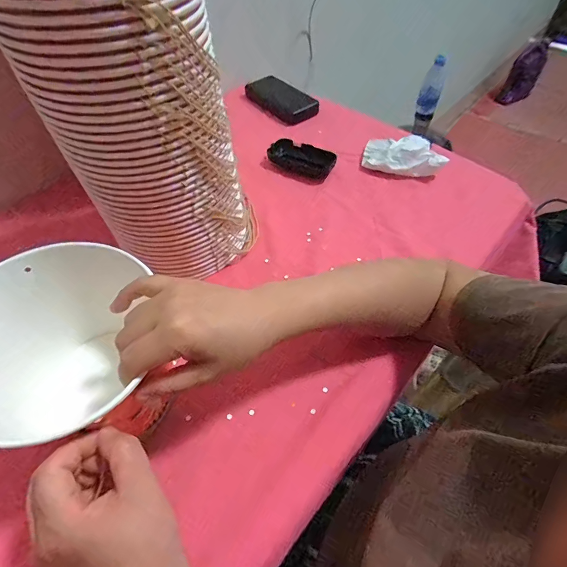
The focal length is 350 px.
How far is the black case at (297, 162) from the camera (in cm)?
57.1
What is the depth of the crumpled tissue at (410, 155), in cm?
56.5
